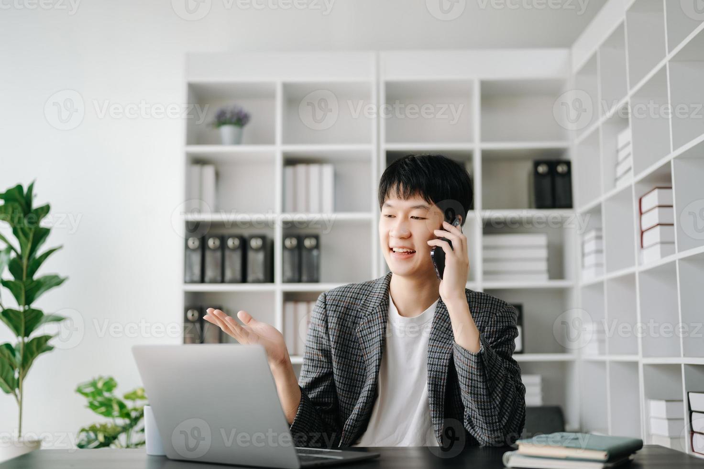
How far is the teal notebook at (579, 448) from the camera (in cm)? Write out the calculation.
Edges: (516, 442), (639, 450)
Actual size ≈ 18.7 cm
Size in pixels = √((639 − 516)² + (450 − 442)²) = 123 px
Focal length ≈ 690 px
Distance = focal length × actual size ÷ size in pixels = 690 × 18.7 ÷ 123 = 104.9 cm
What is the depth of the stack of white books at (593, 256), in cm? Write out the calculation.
Edges: (592, 229), (593, 276)
Actual size ≈ 21.3 cm
Size in pixels = √((593 − 592)² + (276 − 229)²) = 47 px
Distance = focal length × actual size ÷ size in pixels = 690 × 21.3 ÷ 47 = 312.7 cm
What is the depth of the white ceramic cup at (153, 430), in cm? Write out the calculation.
Edges: (145, 405), (156, 456)
Actual size ≈ 9.1 cm
Size in pixels = √((156 − 145)² + (456 − 405)²) = 52 px
Distance = focal length × actual size ÷ size in pixels = 690 × 9.1 ÷ 52 = 120.8 cm
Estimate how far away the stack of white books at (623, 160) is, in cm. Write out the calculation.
Edges: (626, 128), (623, 181)
Actual size ≈ 22.3 cm
Size in pixels = √((626 − 623)² + (181 − 128)²) = 53 px
Distance = focal length × actual size ÷ size in pixels = 690 × 22.3 ÷ 53 = 290.3 cm
